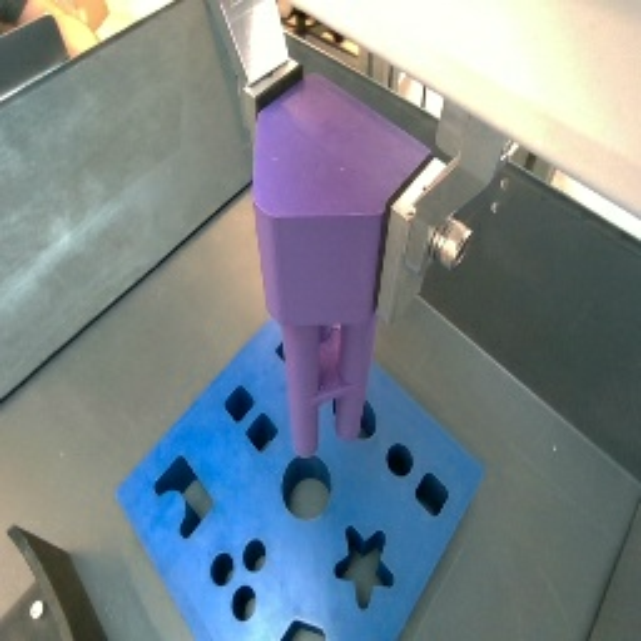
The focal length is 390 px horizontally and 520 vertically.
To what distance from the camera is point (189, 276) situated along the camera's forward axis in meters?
0.514

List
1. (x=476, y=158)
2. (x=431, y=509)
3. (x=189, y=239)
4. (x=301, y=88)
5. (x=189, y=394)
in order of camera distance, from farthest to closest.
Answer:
(x=189, y=239) > (x=189, y=394) > (x=431, y=509) > (x=301, y=88) > (x=476, y=158)

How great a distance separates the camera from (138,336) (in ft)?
1.562

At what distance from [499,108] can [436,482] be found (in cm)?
30.6

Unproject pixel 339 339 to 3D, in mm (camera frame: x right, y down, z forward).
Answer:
(13, 7, 199)

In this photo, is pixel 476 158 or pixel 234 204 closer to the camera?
pixel 476 158

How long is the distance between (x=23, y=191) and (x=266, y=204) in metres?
0.470

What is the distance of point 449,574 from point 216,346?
0.302 m

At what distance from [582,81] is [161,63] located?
56.2cm

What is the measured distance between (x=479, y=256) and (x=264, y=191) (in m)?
0.342

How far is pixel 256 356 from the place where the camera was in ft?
1.296

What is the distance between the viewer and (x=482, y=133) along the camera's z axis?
9.2 cm

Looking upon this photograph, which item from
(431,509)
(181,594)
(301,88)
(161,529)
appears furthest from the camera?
(431,509)

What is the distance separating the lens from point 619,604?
1.040 ft

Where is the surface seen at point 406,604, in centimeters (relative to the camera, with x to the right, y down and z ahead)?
(7.1, 16.2, 29.4)

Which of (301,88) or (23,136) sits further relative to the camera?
(23,136)

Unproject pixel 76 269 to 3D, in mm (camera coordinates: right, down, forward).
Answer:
(-291, -47, 476)

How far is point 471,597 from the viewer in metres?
0.337

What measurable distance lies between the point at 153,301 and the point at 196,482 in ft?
0.654

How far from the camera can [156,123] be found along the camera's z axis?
1.695 feet

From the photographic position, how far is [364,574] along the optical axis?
0.343 meters

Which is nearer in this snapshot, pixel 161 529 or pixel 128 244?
pixel 161 529

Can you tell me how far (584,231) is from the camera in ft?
1.038
